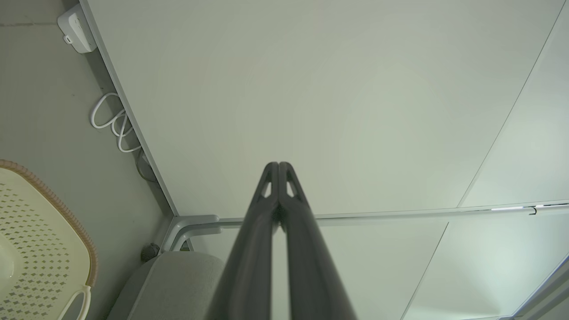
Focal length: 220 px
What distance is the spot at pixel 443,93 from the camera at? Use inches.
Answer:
Approximately 24.6 in
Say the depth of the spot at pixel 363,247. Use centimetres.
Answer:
Approximately 102.6 cm
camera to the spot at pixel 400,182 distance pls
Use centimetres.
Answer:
Approximately 81.0 cm
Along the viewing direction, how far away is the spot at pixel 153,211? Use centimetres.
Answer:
Approximately 85.5 cm
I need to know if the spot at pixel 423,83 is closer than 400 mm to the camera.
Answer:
No
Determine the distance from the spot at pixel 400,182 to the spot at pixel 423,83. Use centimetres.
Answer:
Approximately 36.8 cm
